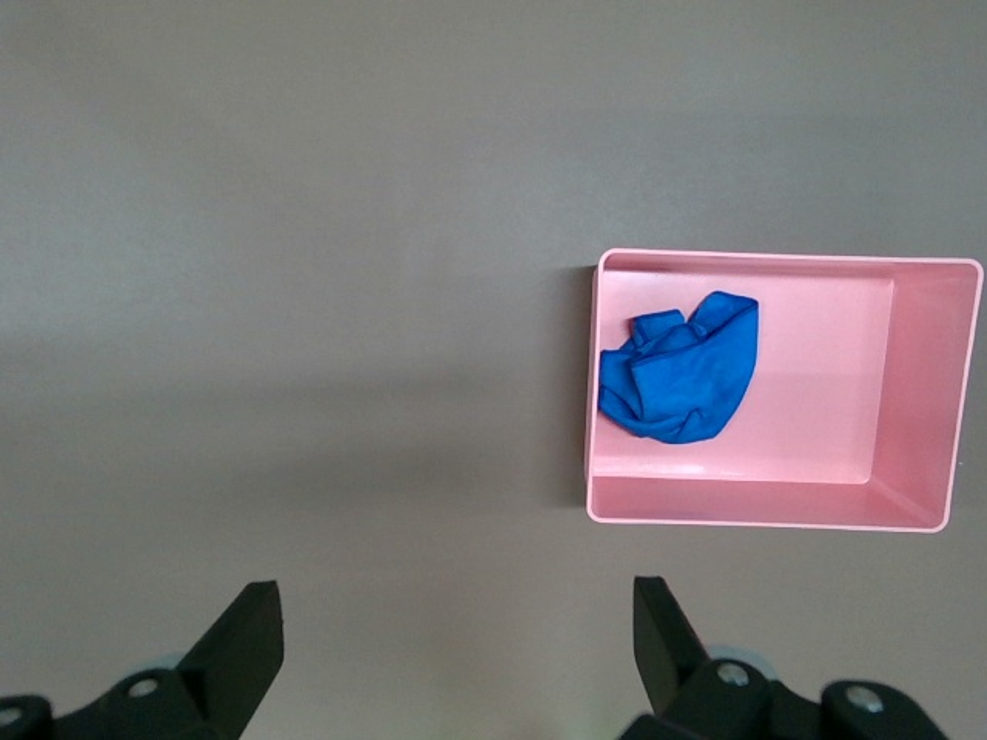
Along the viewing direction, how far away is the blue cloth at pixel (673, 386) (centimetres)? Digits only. 57.1
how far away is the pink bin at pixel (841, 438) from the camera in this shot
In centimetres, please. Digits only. 61.6
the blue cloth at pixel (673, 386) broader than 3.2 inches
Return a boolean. True
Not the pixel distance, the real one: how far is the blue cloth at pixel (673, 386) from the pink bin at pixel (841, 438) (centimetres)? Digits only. 20.3
